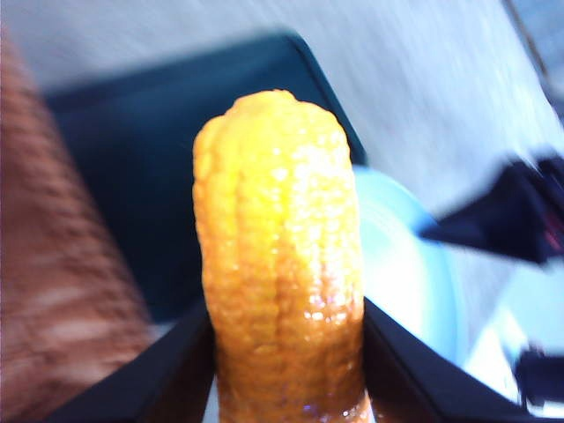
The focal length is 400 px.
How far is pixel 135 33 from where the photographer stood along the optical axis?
0.31 metres

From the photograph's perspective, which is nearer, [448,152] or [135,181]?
[135,181]

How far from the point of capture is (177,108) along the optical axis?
306 mm

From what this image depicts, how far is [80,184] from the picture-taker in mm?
256

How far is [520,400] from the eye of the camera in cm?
46.5

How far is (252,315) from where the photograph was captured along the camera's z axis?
0.289 feet

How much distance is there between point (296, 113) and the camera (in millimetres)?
98

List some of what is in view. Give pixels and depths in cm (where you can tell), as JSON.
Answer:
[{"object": "corn", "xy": [280, 256], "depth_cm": 8.8}, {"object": "plate", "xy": [405, 265]}]

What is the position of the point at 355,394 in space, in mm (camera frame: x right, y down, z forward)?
(16, 44, 98)

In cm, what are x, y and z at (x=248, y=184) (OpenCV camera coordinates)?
(-0.9, -0.6, 8.9)

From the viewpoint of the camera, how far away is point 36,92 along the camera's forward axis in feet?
0.84

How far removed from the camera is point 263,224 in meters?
0.09

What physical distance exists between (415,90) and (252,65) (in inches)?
9.66

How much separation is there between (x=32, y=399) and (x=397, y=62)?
1.602ft

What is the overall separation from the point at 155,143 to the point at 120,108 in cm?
3.2

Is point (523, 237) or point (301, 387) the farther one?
point (523, 237)

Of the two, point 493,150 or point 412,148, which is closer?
point 412,148

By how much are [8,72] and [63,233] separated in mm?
83
